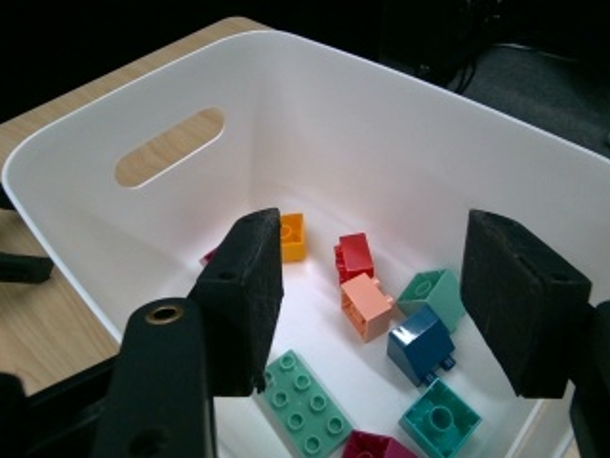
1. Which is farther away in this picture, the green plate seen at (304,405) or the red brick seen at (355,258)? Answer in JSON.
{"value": "red brick"}
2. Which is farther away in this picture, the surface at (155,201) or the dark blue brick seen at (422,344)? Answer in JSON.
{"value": "surface at (155,201)"}
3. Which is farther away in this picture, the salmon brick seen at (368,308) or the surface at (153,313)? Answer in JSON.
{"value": "salmon brick seen at (368,308)"}
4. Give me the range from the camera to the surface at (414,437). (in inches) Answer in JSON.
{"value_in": 8.9}
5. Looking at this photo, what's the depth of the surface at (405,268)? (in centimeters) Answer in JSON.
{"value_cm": 30.8}
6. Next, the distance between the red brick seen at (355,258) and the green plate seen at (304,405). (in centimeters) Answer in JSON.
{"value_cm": 9.9}
